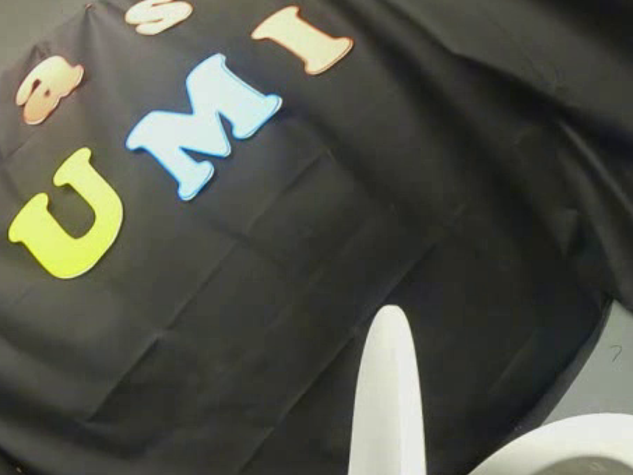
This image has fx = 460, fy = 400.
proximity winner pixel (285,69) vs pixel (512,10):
pixel (512,10)
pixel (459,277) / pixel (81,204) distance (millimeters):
1078
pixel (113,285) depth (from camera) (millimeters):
1133
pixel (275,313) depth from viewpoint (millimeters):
1088
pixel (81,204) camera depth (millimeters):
1206
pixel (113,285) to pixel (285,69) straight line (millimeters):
813
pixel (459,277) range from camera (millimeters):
1097
